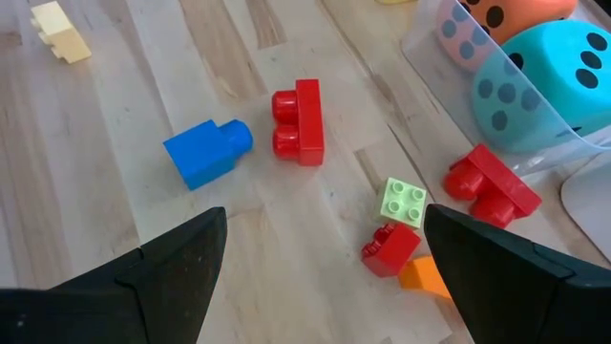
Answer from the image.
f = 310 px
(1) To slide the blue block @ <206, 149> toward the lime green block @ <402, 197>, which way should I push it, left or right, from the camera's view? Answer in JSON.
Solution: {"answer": "right"}
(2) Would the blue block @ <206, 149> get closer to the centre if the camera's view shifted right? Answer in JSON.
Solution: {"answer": "no"}
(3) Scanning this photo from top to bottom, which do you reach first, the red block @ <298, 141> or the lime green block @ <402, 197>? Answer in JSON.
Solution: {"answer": "the red block"}
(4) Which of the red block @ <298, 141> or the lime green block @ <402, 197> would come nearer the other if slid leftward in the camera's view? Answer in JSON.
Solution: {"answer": "the lime green block"}
